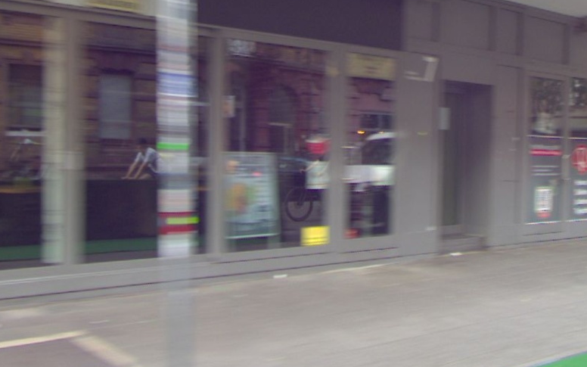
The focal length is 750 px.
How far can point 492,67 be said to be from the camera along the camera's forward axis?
10.2m

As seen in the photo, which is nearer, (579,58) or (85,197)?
(85,197)

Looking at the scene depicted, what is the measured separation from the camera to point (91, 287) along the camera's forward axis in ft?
22.2

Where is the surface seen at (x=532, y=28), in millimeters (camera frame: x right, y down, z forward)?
(3443, -2143, 10722)

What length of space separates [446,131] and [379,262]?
307cm

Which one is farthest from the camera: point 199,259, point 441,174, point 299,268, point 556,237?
point 556,237

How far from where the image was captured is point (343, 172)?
8.56m

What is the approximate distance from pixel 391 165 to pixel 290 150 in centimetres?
260

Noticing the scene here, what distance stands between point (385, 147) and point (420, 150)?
442 millimetres

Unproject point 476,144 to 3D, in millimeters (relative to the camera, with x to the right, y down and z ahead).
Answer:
(2600, -527, 10606)

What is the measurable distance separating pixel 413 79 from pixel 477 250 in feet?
8.25

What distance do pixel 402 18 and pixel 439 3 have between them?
767 mm

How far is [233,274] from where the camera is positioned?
7696 millimetres

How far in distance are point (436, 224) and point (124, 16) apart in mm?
6148

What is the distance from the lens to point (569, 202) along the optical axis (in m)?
11.5

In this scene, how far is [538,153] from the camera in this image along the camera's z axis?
10979 millimetres

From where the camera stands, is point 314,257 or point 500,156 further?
point 500,156

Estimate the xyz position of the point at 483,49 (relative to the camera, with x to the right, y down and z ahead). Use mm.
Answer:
(2574, -1739, 10047)

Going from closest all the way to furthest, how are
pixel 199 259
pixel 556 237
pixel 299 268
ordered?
pixel 199 259, pixel 299 268, pixel 556 237

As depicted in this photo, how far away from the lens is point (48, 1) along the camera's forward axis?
636 cm

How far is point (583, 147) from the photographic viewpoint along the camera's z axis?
11714mm

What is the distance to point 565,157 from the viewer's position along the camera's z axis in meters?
11.4

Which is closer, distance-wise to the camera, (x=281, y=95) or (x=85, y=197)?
(x=85, y=197)
